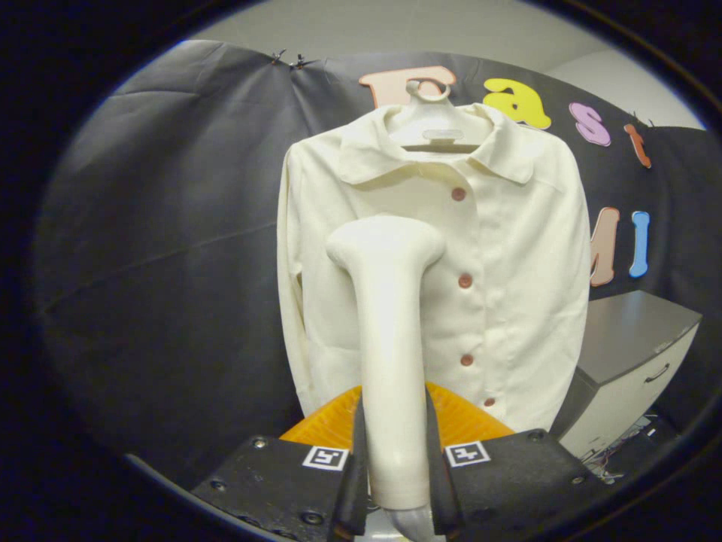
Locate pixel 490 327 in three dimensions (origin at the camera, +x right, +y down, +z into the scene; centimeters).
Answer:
(14.0, 7.0, 23.5)

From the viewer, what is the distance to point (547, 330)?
216mm

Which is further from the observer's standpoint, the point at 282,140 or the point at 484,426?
the point at 282,140

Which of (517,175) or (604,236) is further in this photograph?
(604,236)

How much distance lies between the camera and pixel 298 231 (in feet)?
0.894

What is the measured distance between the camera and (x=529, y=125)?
0.468 metres

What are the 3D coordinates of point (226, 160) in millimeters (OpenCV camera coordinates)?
(-277, -248, 387)

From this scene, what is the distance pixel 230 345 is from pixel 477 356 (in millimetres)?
392

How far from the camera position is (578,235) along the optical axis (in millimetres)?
203

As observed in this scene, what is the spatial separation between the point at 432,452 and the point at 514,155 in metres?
0.307

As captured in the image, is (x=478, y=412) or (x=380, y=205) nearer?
(x=478, y=412)

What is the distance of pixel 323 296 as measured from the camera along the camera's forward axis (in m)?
0.263

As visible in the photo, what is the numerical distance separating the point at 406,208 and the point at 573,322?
0.255m

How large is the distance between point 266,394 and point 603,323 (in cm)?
72.8

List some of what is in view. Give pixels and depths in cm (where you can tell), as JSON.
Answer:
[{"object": "steamer", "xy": [390, 331]}, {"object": "shirt", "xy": [514, 248], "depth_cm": 22.2}]

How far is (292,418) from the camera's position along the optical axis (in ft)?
1.364

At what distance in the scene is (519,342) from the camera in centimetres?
22.4

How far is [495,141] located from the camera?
20.2cm
